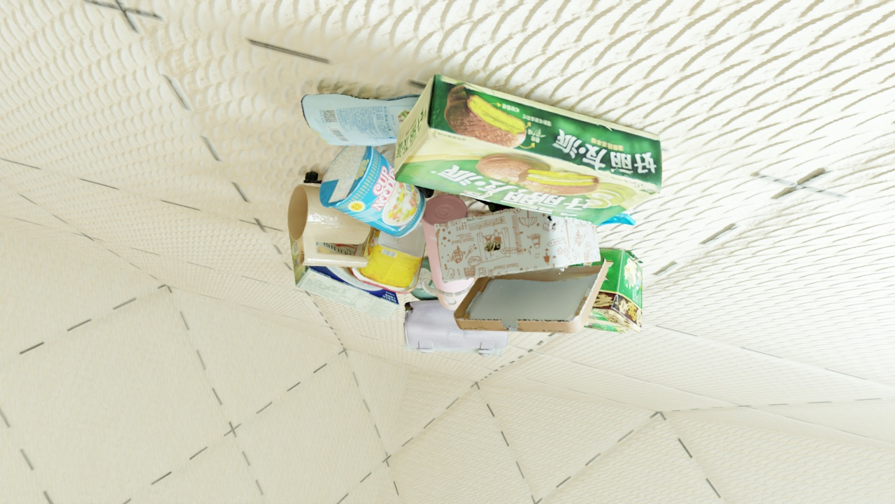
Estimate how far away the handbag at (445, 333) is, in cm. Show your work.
Edges: (403, 327), (508, 333)
True span parallel to the image plane ~ 20.2 cm
Span in the image = sqrt((508 - 403)**2 + (333 - 327)**2) = 105 px
Focal length ~ 640 px
Depth = focal length * true span / span in the image = 640 * 20.2 / 105 = 123.1 cm
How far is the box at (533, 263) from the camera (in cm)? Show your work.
Edges: (439, 265), (611, 265)
True span parallel to the image plane ~ 21.7 cm
Span in the image = 611 - 439 = 172 px
Depth = focal length * true span / span in the image = 640 * 21.7 / 172 = 80.7 cm
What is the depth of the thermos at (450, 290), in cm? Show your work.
Edges: (442, 194), (453, 309)
True span parallel to the image plane ~ 17.3 cm
Span in the image = sqrt((453 - 442)**2 + (309 - 194)**2) = 116 px
Depth = focal length * true span / span in the image = 640 * 17.3 / 116 = 95.4 cm
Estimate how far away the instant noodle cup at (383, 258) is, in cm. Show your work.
Edges: (351, 268), (421, 268)
True span parallel to the image plane ~ 11.3 cm
Span in the image = 421 - 351 = 70 px
Depth = focal length * true span / span in the image = 640 * 11.3 / 70 = 103.3 cm
